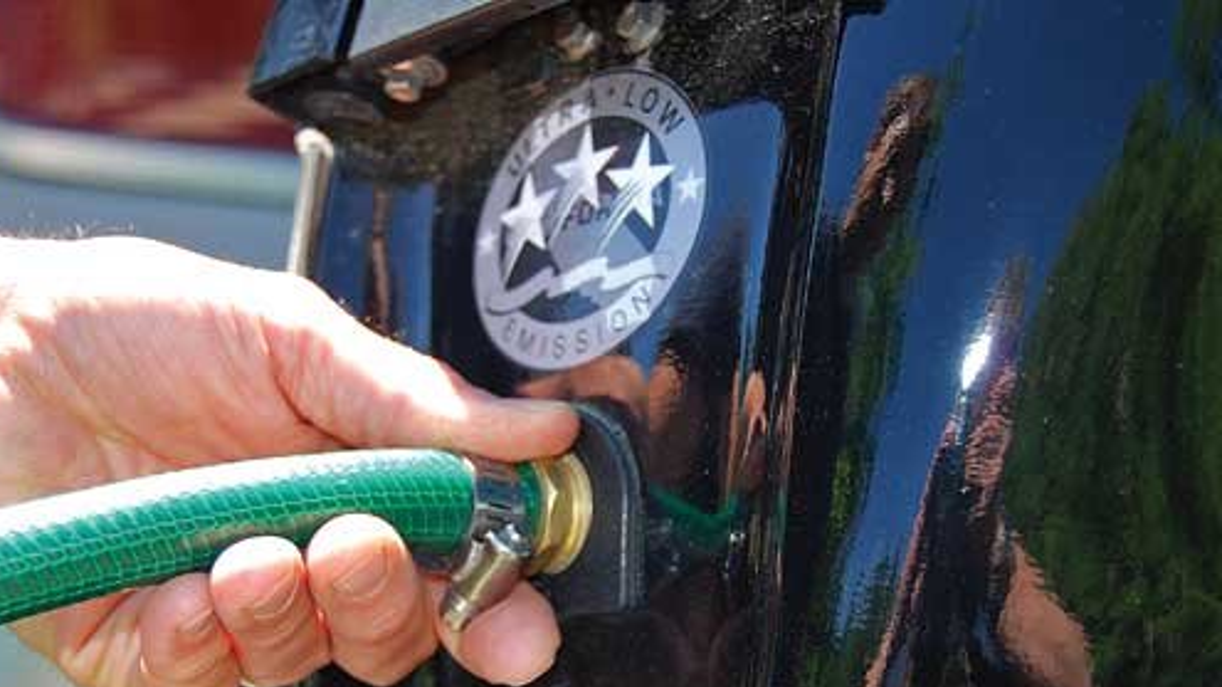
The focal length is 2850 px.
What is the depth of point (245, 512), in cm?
49.2
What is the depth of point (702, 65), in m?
0.500
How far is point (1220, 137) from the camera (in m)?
0.449
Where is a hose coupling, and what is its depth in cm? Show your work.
Position in the image: (519, 532)
Endpoints: (445, 623), (576, 458)
Apparent size = √((576 − 445)² + (623 − 458)²) = 211 px
Actual size ≈ 3.9 cm
Depth = focal length × actual size ÷ apparent size = 2850 × 3.9 ÷ 211 = 52.7 cm
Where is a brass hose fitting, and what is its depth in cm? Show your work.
Position in the image: (561, 512)
Endpoints: (554, 572), (569, 453)
Apparent size = √((569 − 554)² + (572 − 453)²) = 120 px
Actual size ≈ 2.2 cm
Depth = focal length × actual size ÷ apparent size = 2850 × 2.2 ÷ 120 = 52.3 cm
